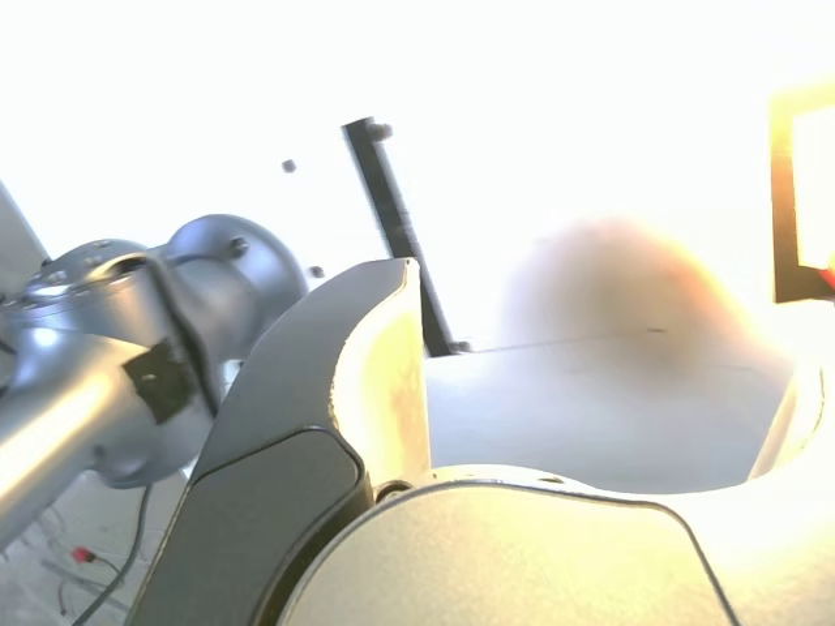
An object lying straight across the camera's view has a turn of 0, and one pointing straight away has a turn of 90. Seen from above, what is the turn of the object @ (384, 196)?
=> 70°.
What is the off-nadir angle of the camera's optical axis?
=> 32°.
